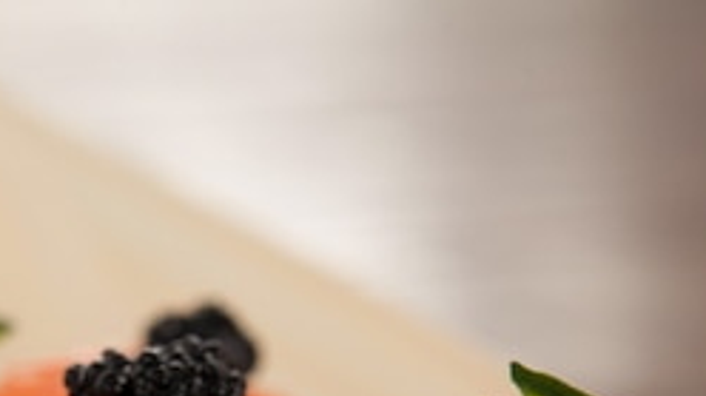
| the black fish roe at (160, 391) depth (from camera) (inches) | 11.1 |
